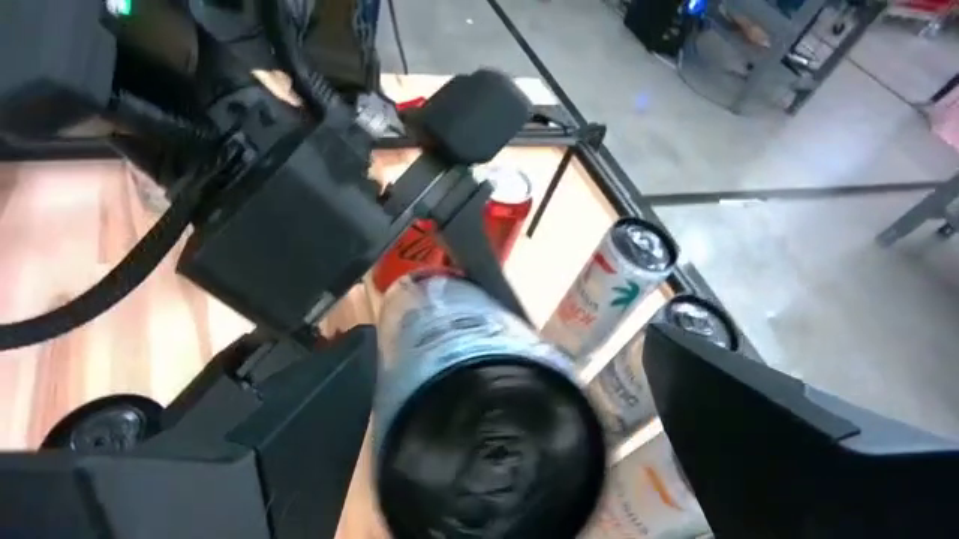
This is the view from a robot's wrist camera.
Input: If a text caption were centered exactly between the silver can at x=621, y=396 and the red cola can at x=414, y=253, on which side of the caption would the silver can at x=621, y=396 be: left or right?
Output: Right
Input: Is a leftward move in the image the correct choice for getting from the red cola can at x=414, y=253 to the silver can at x=621, y=396?
Output: No
Input: If you index the photo as a matrix with rows counted from the top, does the red cola can at x=414, y=253 sit in a later row than the silver can at x=621, y=396?
Output: No
